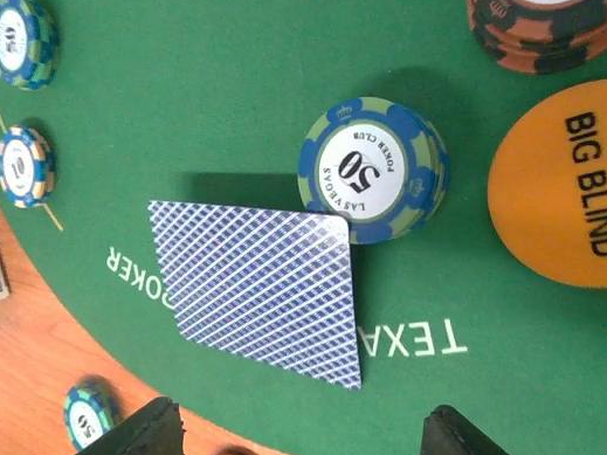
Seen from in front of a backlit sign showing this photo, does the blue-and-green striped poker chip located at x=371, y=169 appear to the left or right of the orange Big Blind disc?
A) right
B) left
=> B
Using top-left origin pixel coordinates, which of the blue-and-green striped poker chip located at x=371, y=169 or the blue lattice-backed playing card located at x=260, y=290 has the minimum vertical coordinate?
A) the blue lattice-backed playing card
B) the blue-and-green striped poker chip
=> B
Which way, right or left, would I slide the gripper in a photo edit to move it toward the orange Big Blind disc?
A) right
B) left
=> A
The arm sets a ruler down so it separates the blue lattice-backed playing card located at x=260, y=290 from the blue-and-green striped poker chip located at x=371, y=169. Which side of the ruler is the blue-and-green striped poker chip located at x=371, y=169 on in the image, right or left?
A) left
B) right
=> B
